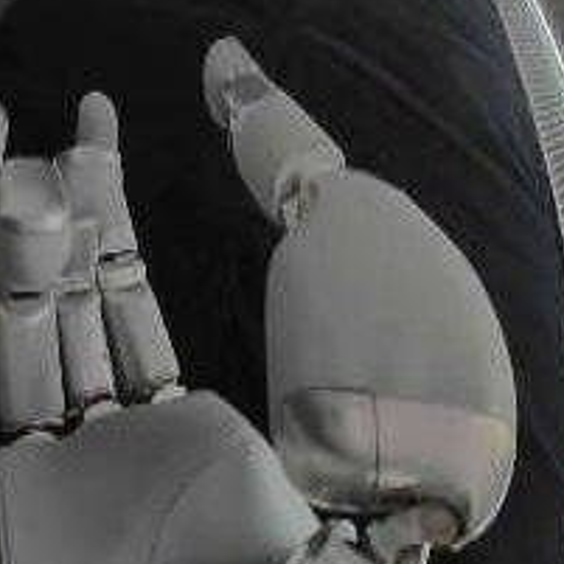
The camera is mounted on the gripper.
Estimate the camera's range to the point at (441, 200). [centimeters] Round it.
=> I'd estimate 114 cm.
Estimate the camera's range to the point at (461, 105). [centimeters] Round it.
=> I'd estimate 138 cm.
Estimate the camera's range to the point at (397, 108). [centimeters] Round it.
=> I'd estimate 116 cm.
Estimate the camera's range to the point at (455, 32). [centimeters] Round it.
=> I'd estimate 159 cm.
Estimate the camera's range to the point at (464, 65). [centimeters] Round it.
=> I'd estimate 151 cm.
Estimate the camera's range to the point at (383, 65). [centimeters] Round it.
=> I'd estimate 119 cm.
